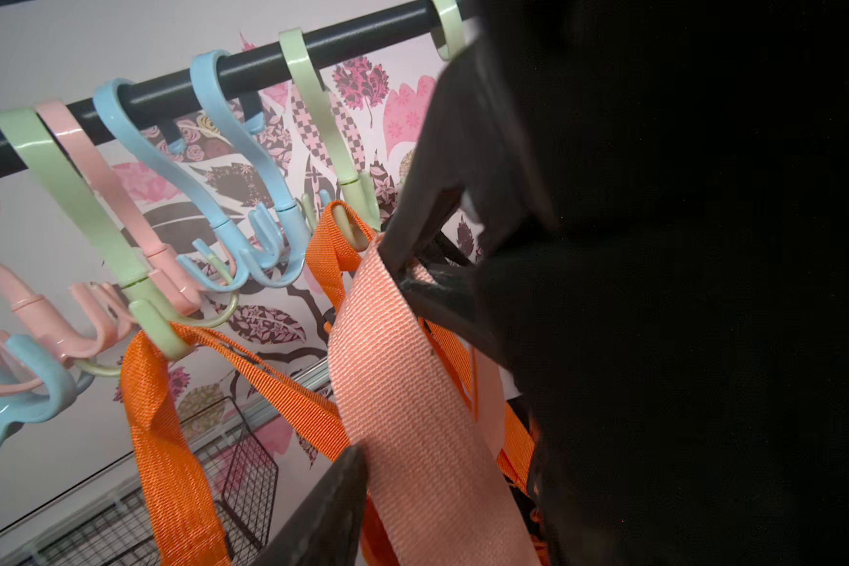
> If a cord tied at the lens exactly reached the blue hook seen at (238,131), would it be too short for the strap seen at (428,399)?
No.
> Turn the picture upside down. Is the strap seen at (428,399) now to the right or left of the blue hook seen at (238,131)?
Left.
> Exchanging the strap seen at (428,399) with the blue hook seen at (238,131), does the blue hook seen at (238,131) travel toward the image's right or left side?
Right.
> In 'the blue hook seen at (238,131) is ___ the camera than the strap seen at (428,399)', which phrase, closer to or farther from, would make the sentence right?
Farther from.
